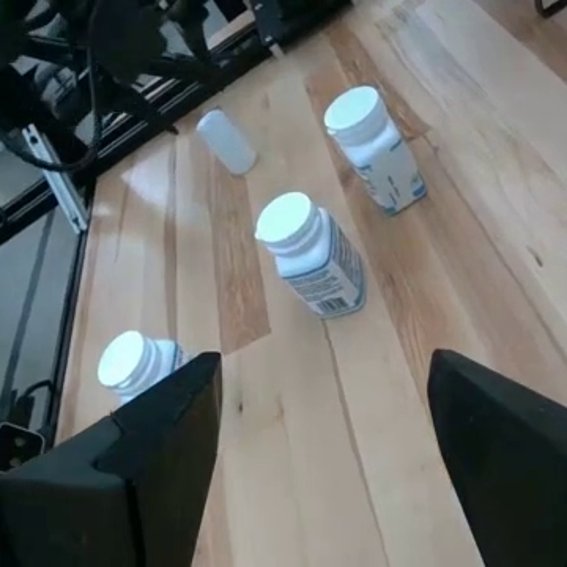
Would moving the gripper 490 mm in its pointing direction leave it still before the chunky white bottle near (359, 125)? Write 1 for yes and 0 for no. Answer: 0
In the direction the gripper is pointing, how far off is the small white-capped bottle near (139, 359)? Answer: 191 mm
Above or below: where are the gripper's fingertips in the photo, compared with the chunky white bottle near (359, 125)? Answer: below
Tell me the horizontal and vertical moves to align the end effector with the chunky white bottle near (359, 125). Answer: right 42 mm, then up 39 mm
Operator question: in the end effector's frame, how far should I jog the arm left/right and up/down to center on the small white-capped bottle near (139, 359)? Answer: left 99 mm, then down 100 mm
